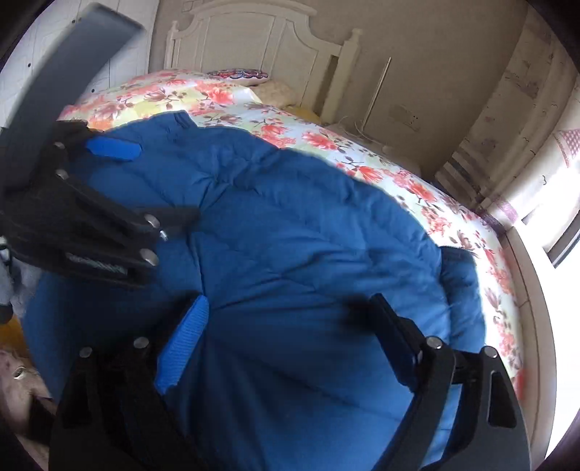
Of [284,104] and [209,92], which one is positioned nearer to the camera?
[209,92]

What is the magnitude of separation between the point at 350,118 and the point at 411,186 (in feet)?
2.72

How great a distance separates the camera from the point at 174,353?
6.9 cm

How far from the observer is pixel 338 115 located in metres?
1.06

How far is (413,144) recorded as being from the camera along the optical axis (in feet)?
3.20

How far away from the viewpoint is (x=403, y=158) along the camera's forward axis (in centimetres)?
96.8

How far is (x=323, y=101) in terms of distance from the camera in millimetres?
1035

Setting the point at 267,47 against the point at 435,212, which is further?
the point at 267,47

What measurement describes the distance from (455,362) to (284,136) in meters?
0.43

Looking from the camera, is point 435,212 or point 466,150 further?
point 466,150

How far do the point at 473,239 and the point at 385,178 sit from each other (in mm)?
238

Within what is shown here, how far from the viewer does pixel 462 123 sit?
30.09 inches

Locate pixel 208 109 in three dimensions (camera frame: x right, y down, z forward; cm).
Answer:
(-18.4, -29.2, 42.2)

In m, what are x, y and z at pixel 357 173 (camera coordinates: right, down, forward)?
(0.121, -0.116, 0.374)

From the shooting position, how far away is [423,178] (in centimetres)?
104.1

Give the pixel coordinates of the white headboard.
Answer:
[253, 32]

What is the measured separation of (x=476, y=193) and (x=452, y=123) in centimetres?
47.9

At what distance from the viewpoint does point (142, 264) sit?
0.230ft
